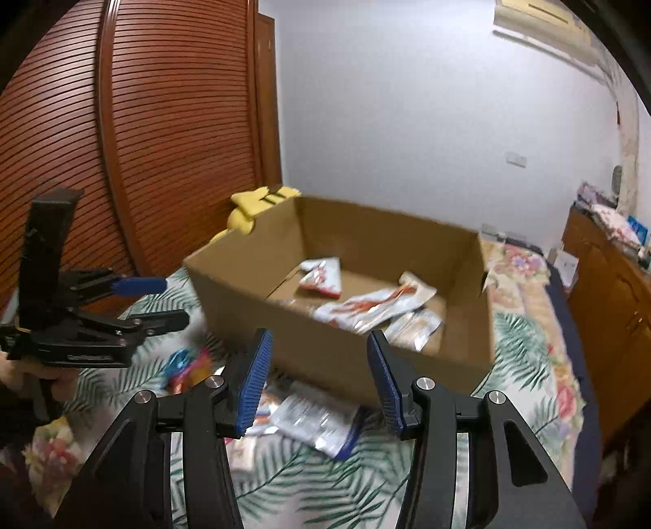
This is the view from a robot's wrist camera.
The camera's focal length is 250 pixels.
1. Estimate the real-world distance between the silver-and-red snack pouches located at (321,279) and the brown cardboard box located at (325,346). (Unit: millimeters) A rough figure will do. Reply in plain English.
The actual distance between the silver-and-red snack pouches and the brown cardboard box is close to 217 millimetres.
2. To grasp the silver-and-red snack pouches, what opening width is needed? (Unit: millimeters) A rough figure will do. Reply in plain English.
Side to side, the width of the silver-and-red snack pouches is about 63 millimetres.
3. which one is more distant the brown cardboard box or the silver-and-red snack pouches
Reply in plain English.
Of the two, the brown cardboard box and the silver-and-red snack pouches, the farther is the silver-and-red snack pouches.
